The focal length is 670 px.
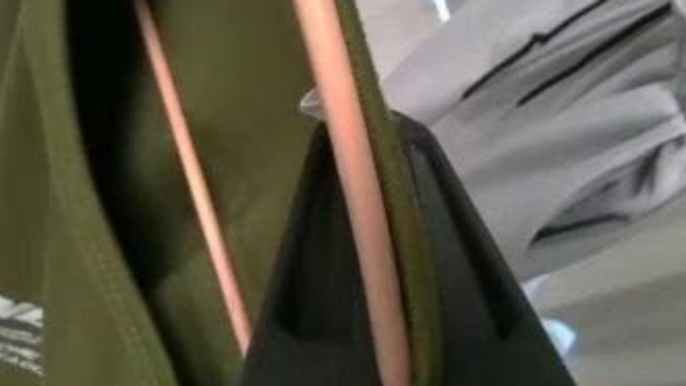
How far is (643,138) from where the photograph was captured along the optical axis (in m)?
0.32

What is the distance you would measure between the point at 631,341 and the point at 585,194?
105.0 centimetres

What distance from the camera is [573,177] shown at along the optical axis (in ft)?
1.12

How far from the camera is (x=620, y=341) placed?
1278 mm

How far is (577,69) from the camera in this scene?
1.407 ft

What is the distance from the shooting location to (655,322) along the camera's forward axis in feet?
3.94

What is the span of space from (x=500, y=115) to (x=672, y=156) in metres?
0.20

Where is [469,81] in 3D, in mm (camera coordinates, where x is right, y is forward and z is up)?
(109, 584, 97)

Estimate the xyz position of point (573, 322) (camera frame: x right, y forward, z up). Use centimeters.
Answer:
(44.8, 135.0, -25.1)

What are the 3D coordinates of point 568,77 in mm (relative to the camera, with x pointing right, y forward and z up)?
(145, 436, 75)

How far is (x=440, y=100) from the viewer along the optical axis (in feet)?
2.05

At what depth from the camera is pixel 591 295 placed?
128.1cm

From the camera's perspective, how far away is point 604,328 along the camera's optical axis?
129.7 cm

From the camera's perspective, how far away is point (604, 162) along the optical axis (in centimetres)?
32.6
